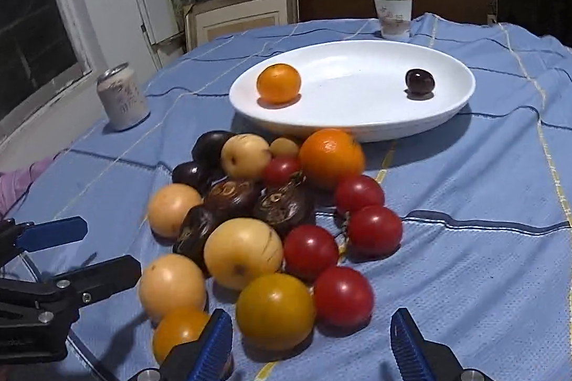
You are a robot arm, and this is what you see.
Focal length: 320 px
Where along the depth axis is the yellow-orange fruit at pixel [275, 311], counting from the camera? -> 13.8 cm
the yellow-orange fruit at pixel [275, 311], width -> 3.8 cm
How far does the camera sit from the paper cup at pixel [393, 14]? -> 46.1 cm
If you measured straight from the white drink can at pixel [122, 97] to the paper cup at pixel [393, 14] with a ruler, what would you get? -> 46.0 cm
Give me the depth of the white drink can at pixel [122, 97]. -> 36.0 cm
